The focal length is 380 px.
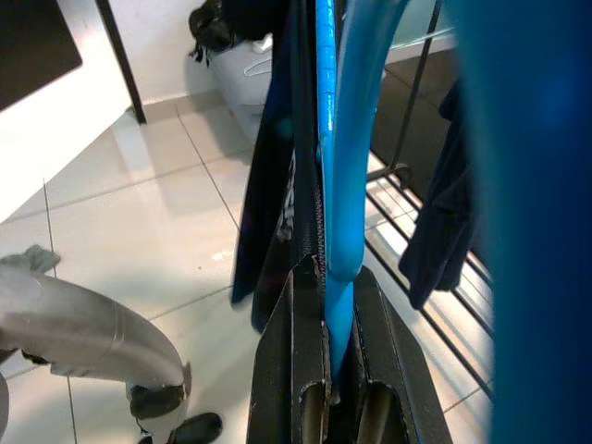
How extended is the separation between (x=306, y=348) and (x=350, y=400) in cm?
1.4

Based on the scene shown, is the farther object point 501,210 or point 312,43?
point 312,43

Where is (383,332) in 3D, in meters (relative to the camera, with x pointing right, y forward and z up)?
(0.017, 0.071, -0.022)

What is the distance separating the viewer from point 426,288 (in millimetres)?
750

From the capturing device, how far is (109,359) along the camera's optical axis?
46.2 cm

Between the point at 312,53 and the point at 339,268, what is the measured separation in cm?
10.3

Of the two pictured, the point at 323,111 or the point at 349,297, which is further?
the point at 323,111

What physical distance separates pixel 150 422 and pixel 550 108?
27.81 inches

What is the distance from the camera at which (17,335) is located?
14.96 inches

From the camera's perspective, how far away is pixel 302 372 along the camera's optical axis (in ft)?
0.212

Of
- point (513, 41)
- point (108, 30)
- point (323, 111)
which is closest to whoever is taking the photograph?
point (513, 41)

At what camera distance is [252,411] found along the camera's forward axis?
0.063 meters

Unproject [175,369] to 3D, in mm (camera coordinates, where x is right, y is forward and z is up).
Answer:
(-184, 568, -235)

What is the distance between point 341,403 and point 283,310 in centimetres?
2.1

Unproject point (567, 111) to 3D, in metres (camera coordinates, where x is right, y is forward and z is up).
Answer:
(0.038, 0.051, 0.015)

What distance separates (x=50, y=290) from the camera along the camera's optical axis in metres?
0.408

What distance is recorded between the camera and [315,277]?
8.3 centimetres

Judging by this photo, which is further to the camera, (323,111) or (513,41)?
(323,111)

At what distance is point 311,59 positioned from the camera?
14.0 centimetres

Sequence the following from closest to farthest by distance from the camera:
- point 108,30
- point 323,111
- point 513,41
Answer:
point 513,41
point 323,111
point 108,30

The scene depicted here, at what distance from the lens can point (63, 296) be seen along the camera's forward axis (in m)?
0.416

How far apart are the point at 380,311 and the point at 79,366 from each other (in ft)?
1.604

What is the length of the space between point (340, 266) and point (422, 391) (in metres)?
0.026
